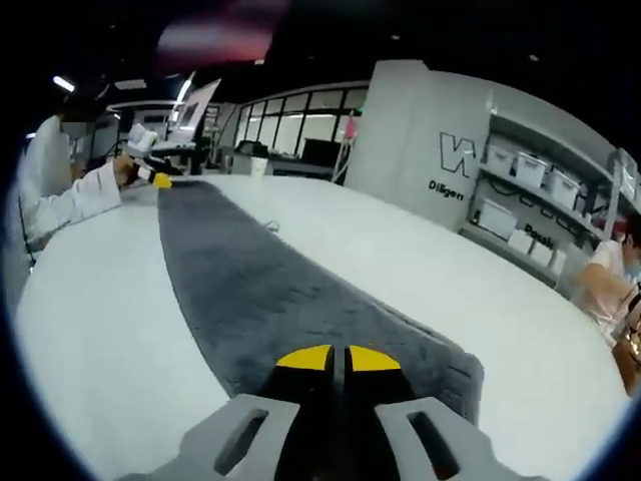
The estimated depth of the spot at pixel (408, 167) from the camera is 2466 millimetres.
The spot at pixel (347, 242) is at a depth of 395 millimetres.
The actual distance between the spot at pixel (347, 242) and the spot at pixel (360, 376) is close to 324 millimetres.
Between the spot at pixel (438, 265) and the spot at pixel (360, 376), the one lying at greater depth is the spot at pixel (438, 265).
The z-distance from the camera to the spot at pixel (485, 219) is 1663 millimetres.
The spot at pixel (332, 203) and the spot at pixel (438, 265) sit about 380 millimetres from each other.
